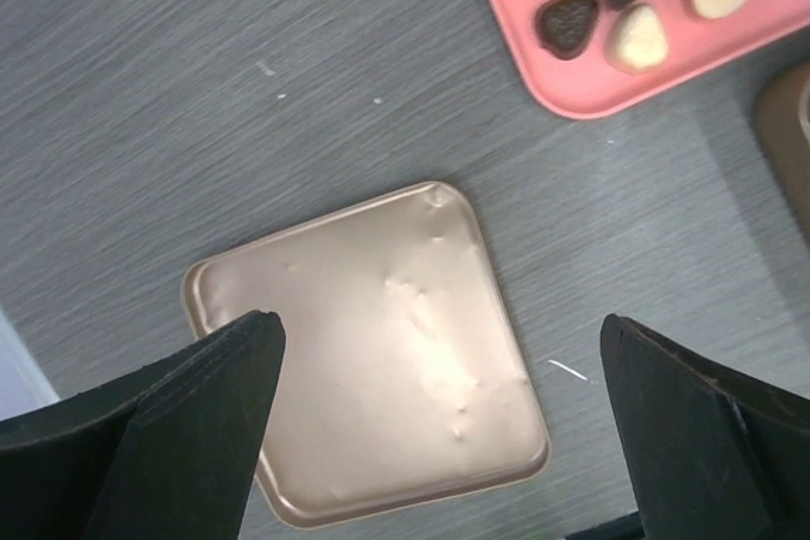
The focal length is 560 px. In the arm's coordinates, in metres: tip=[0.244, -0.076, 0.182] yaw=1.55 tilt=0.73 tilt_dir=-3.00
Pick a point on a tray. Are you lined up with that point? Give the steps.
Tray: at (405, 404)
Where the gripper would land, going straight down: (486, 240)
Error right in the image ≈ -0.048 m
Error up in the image ≈ -0.102 m
Image right, in the arm's axes = (cos(yaw), sin(yaw)) = (cos(1.55), sin(1.55)) = (0.021, 1.000)
Image up, in the arm's axes = (-sin(yaw), cos(yaw)) = (-1.000, 0.021)
Move = error right · image right + error up · image up = -0.048 · (0.021, 1.000) + (-0.102) · (-1.000, 0.021) = (0.101, -0.050) m
New position = tip + move = (0.244, -0.076) + (0.101, -0.050) = (0.345, -0.126) m
Distance to move = √(0.101² + (-0.050)²) = 0.113 m
Lined up (within 0.02 m)? 0.113 ≥ 0.02, so no
